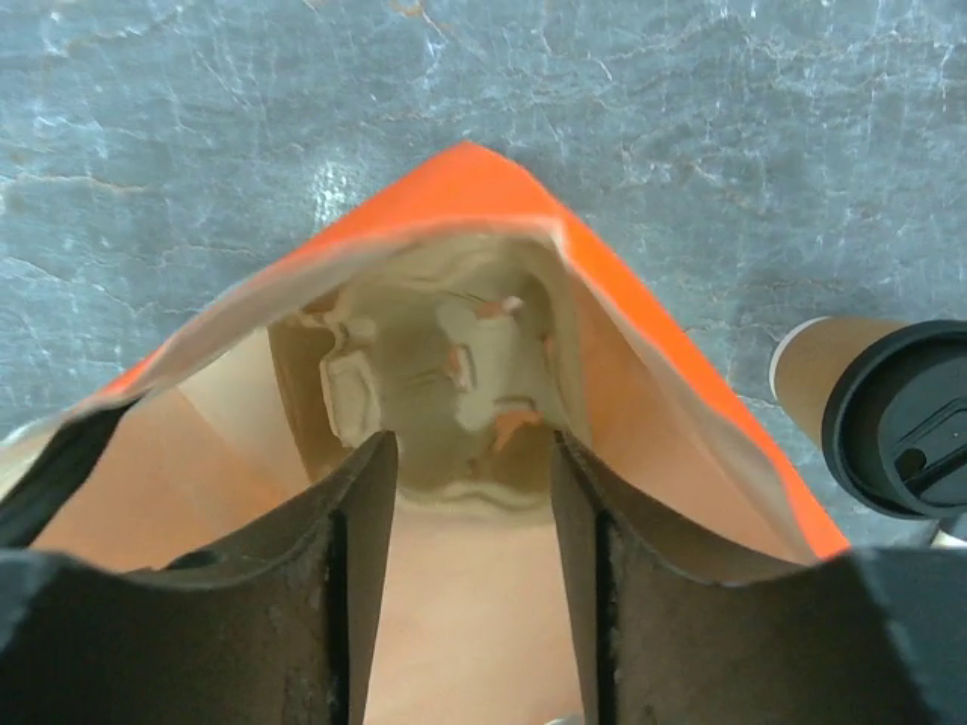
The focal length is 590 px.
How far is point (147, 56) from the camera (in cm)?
29.8
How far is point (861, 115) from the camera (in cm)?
30.1
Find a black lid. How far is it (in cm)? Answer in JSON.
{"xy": [895, 419], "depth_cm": 23.5}
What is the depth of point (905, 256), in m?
0.319
